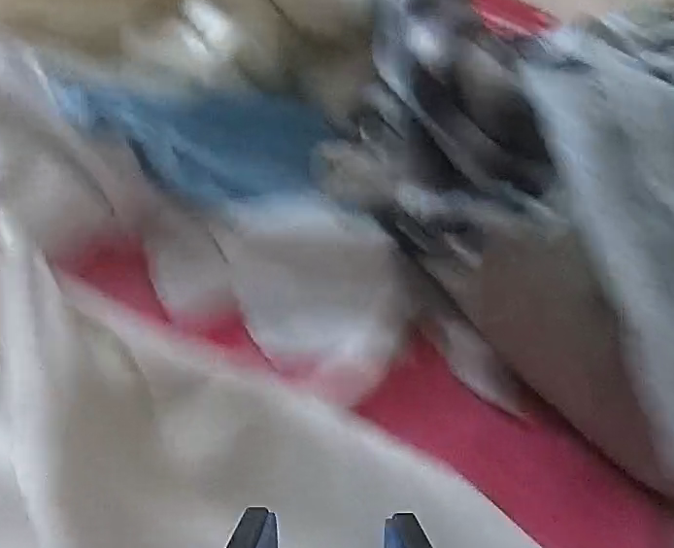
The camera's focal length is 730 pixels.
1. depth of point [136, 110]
34.1 cm.
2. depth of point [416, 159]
35.2 cm.
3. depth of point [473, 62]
34.7 cm.
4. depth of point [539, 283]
31.6 cm.
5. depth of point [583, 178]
31.9 cm.
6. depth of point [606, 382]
32.1 cm.
